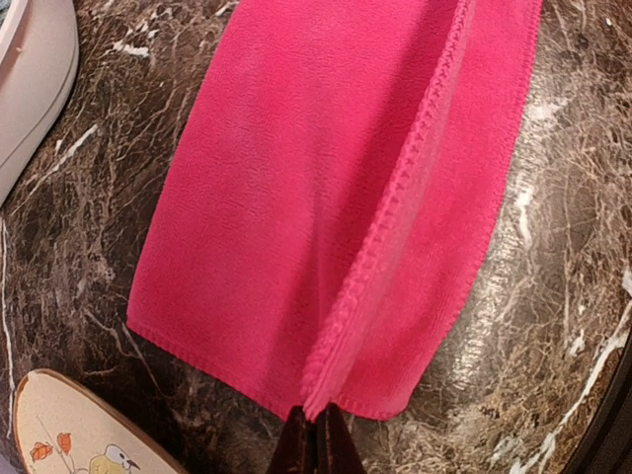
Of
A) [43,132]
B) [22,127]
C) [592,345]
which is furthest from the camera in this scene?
[43,132]

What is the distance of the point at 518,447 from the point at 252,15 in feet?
0.834

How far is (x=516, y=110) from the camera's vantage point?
0.404 feet

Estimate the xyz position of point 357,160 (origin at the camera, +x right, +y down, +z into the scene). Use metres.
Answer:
(0.020, -0.031, 0.134)

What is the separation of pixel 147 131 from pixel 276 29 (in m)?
0.087

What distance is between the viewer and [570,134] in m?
0.119

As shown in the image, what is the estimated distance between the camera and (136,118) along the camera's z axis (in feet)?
0.549

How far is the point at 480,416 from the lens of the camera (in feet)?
0.415

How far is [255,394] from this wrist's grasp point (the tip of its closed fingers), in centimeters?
5.7

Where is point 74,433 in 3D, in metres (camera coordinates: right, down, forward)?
(-0.159, 0.133, 0.166)

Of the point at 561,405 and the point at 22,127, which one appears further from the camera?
the point at 22,127

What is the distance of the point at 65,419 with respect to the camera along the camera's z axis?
167 millimetres

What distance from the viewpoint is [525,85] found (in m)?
0.122

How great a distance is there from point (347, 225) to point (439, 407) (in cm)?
9.2

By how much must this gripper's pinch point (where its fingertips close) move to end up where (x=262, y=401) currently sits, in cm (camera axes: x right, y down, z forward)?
(-2.3, 1.9, 4.7)

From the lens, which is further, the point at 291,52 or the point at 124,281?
the point at 124,281

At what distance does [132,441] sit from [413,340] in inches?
5.96

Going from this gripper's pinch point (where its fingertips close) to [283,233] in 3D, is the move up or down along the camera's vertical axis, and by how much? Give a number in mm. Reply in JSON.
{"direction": "up", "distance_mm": 56}

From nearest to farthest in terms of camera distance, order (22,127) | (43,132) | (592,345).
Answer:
(592,345)
(22,127)
(43,132)

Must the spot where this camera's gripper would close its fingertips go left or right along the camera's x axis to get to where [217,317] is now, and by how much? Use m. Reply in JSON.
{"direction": "left", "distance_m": 0.043}

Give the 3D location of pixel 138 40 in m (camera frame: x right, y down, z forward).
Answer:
(-0.106, -0.124, 0.171)

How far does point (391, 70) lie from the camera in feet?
0.437

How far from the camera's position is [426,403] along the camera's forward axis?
0.132 m

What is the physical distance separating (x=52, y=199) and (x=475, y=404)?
0.895ft

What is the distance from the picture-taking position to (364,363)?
129 mm

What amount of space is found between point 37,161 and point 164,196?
0.138 metres
